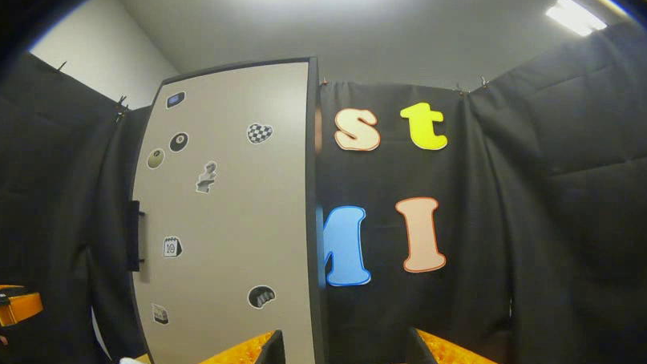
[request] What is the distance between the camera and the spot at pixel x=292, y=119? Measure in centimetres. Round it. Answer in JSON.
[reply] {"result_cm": 30}
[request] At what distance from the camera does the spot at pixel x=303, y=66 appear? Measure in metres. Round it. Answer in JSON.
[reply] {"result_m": 0.32}
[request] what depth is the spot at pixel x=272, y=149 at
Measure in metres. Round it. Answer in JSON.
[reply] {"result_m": 0.29}
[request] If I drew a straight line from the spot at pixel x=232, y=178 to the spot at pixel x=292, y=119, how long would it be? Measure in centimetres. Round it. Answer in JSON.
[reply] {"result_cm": 10}
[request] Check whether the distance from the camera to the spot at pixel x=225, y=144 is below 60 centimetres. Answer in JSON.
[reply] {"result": true}
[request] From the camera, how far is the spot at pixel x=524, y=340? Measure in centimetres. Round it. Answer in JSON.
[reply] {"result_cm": 49}
